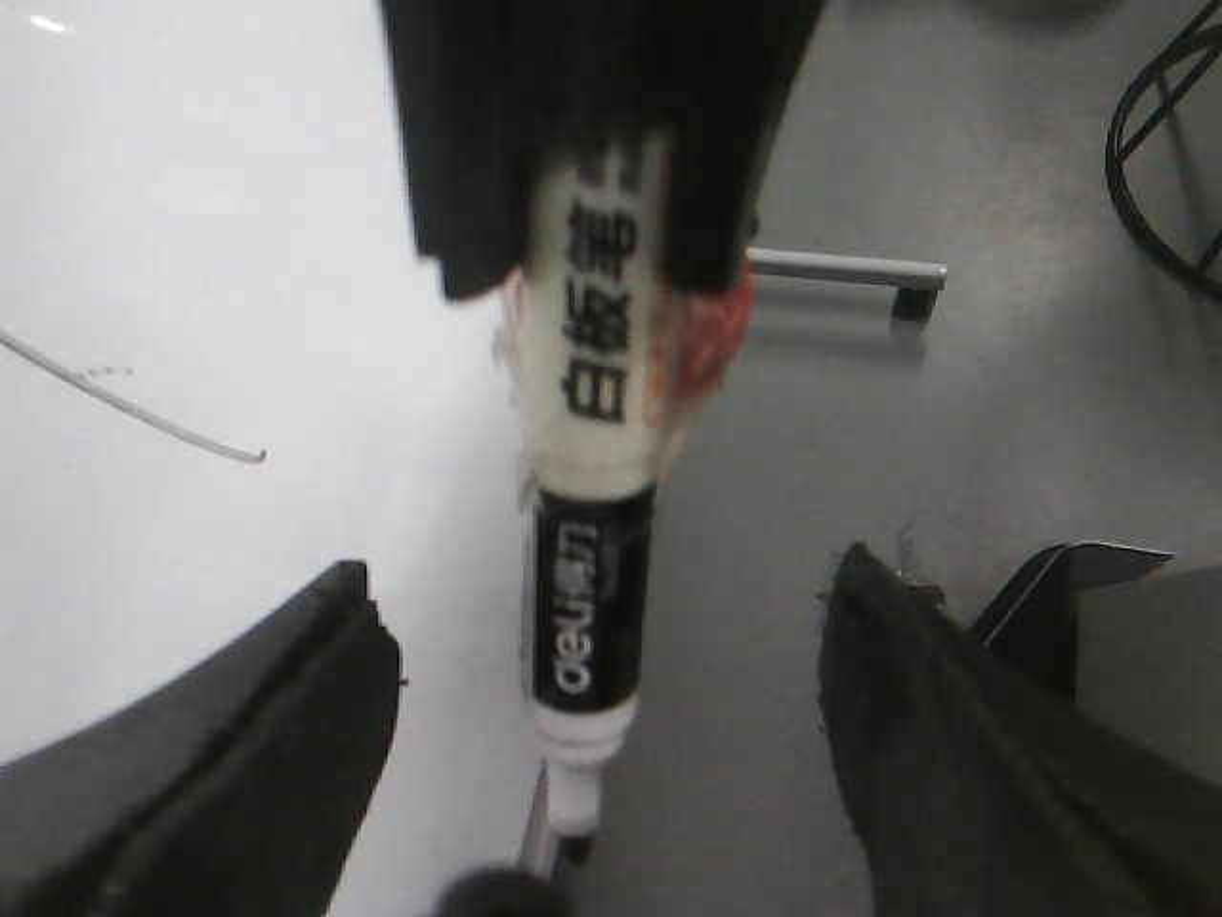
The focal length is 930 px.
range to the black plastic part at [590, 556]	4.0 in.
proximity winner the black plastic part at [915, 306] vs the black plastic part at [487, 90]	The black plastic part at [487, 90].
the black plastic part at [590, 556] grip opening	0.5 in.
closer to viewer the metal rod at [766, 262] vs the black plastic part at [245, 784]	The black plastic part.
